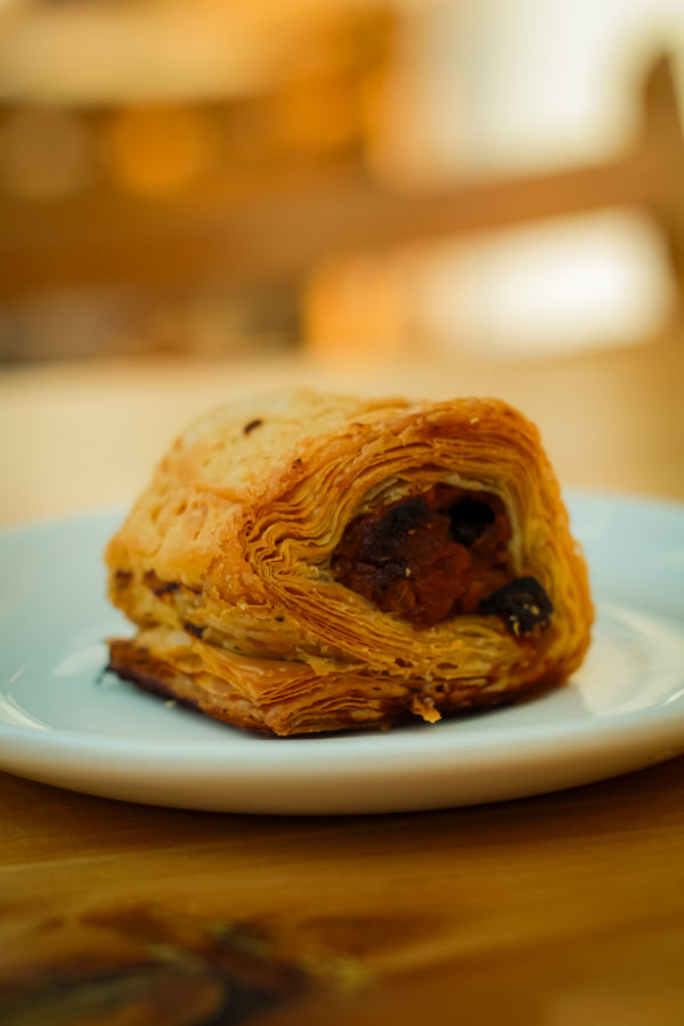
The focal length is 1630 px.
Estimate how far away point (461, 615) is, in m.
0.302
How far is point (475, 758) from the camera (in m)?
0.224
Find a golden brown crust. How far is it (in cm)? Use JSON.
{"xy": [281, 579], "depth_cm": 28.3}
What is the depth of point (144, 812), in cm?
24.5
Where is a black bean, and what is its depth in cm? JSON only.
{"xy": [520, 605], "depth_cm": 30.3}
